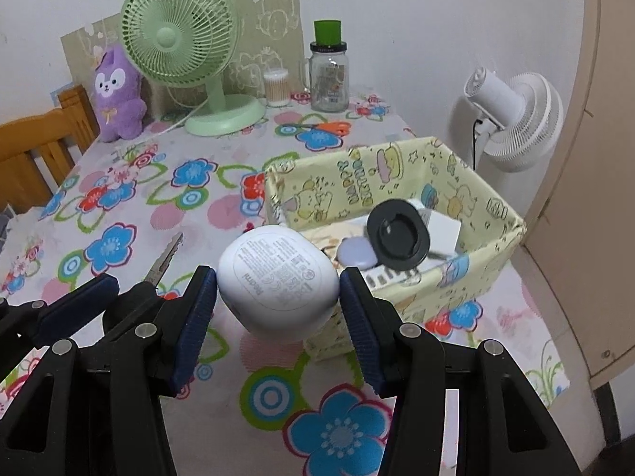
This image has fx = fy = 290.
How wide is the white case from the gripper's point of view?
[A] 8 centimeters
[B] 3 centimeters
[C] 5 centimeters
[C]
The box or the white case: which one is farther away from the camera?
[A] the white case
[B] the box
[B]
